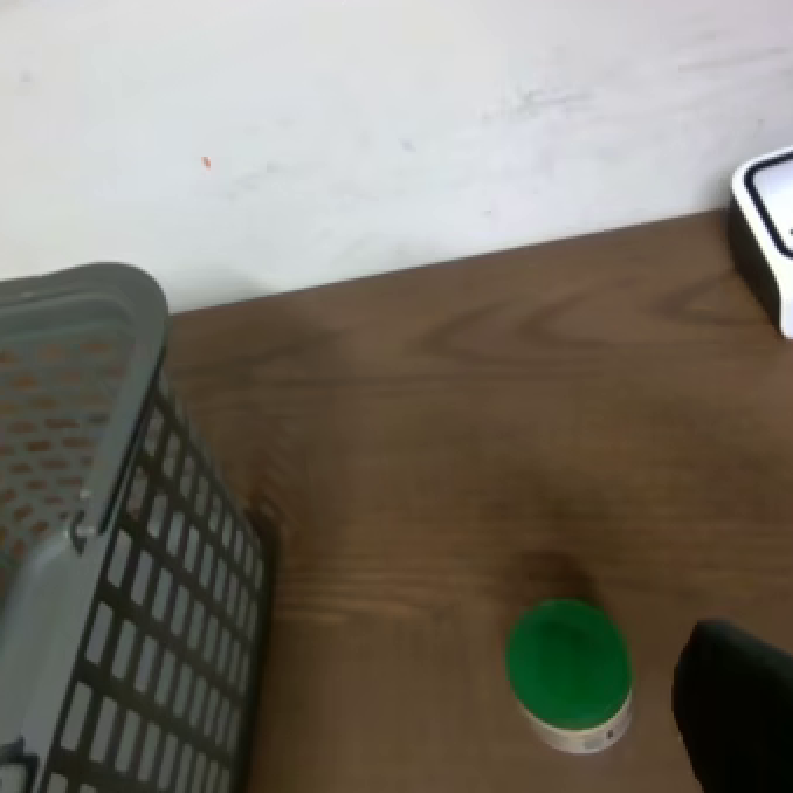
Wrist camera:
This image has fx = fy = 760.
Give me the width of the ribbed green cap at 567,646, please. About 0.062 meters.
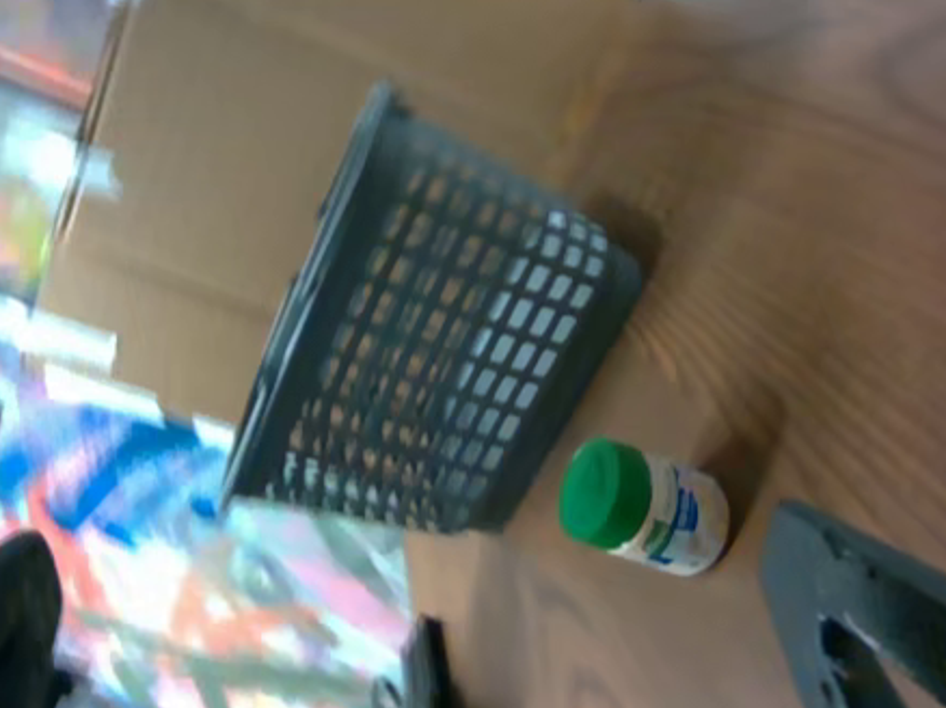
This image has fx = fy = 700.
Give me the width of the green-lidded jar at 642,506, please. About 0.061 meters.
